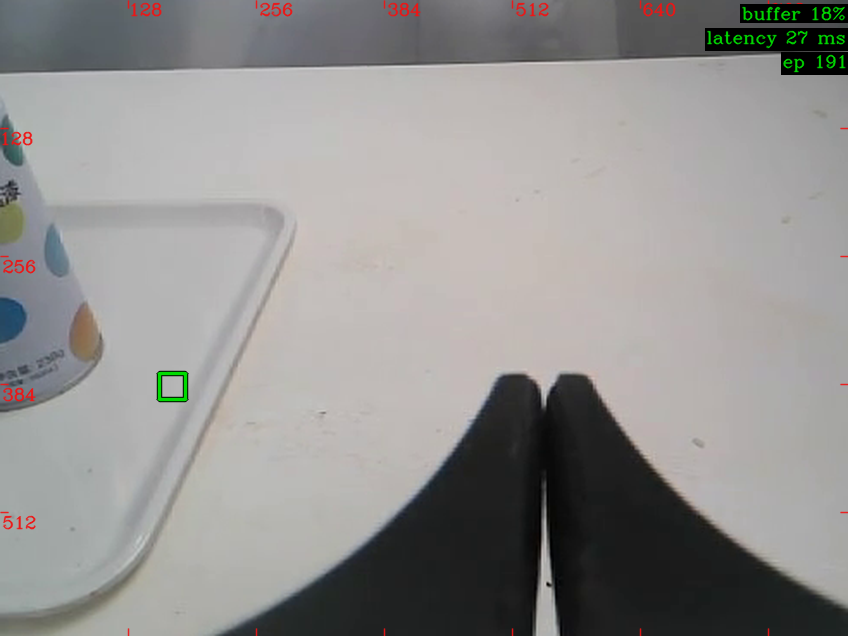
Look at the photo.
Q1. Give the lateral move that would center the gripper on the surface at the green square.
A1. 15.9 centimeters to the left

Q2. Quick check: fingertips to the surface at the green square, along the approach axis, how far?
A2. Approx. 23.8 centimeters

